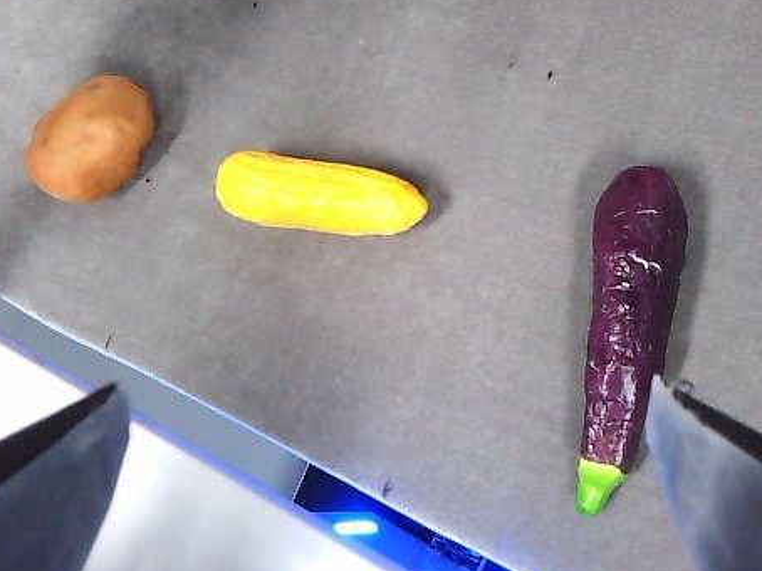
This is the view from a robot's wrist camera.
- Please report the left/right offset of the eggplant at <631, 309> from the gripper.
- Right by 108 mm
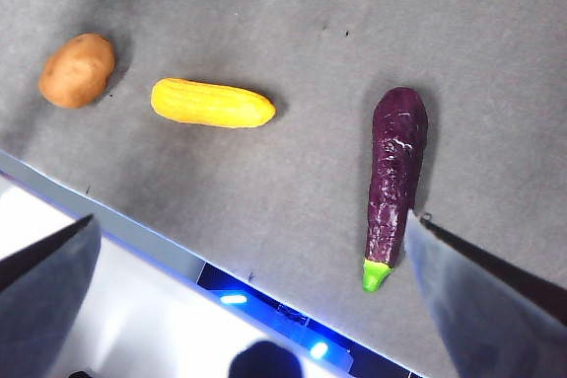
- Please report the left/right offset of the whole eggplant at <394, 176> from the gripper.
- Right by 107 mm
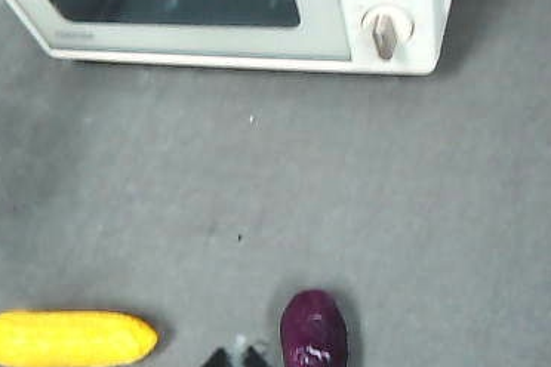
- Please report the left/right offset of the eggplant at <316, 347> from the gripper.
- Right by 50 mm
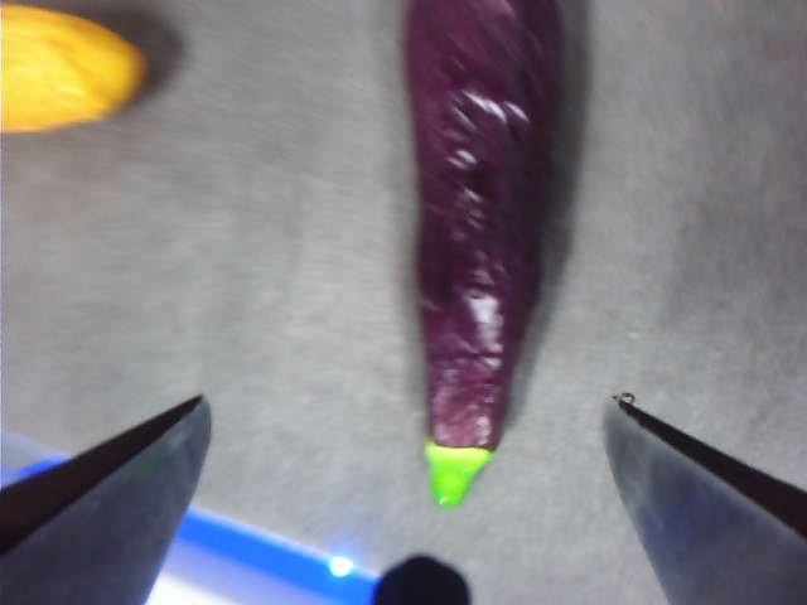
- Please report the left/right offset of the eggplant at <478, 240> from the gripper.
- Right by 17 mm
